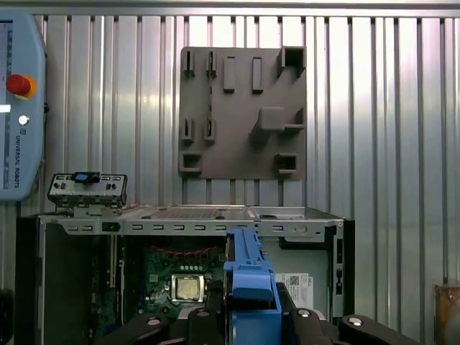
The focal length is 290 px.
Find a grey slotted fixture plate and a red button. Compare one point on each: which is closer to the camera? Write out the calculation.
Grey slotted fixture plate: at (257, 96), depth ≈ 46.4 cm
Red button: at (18, 85), depth ≈ 41.1 cm
Compare the depths: 41.1 < 46.4
Answer: red button
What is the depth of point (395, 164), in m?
0.48
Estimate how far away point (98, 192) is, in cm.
33.6
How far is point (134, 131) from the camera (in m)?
0.47
